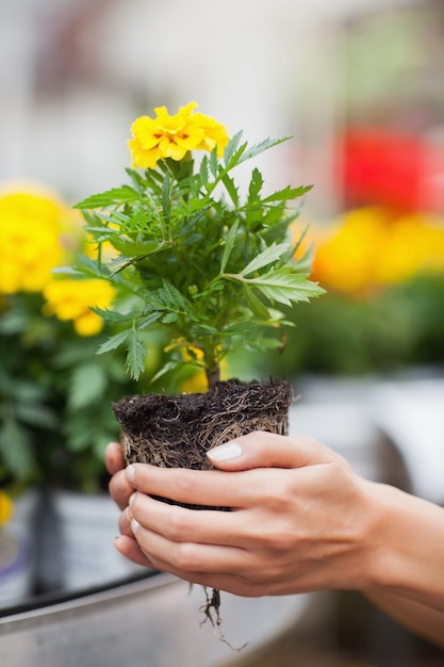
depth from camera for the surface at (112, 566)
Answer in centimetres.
92

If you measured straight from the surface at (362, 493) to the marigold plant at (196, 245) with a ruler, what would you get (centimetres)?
18

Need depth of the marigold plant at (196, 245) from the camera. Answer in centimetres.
65

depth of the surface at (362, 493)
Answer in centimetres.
62

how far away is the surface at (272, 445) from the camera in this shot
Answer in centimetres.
60

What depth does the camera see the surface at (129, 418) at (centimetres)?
63

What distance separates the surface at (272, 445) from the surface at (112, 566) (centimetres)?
37

